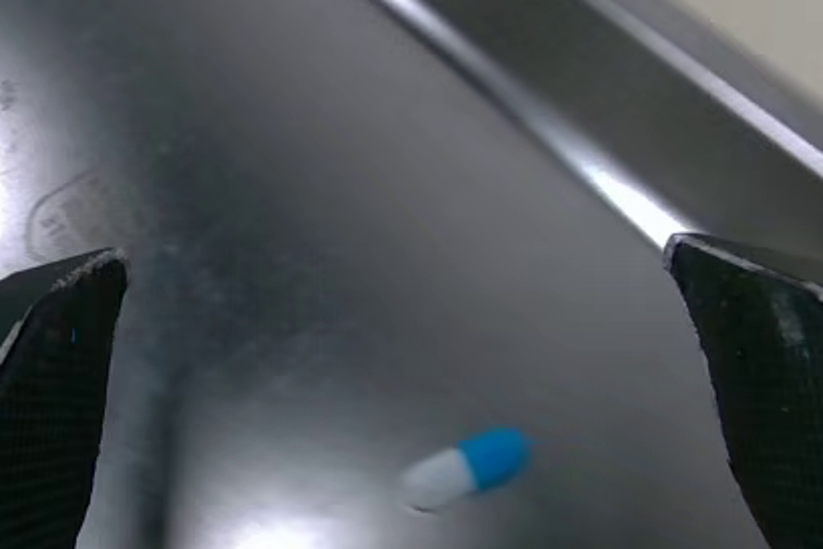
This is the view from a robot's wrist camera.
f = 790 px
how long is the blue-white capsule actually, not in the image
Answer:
Approximately 21 mm.
